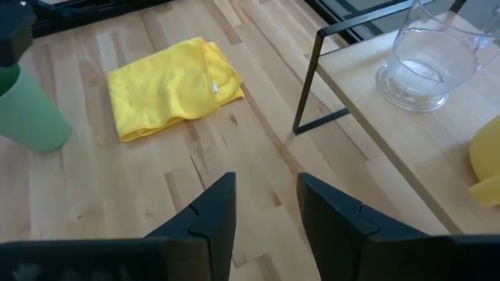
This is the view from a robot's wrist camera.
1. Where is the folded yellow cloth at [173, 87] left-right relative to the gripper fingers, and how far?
left 0.140 metres
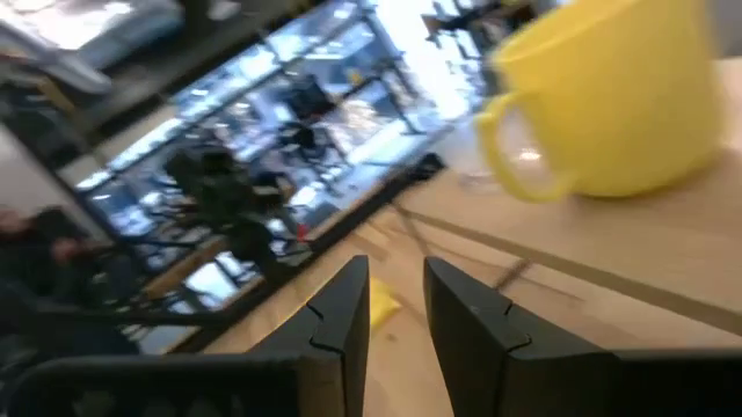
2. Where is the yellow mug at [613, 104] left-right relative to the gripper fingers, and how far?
right 0.092 metres
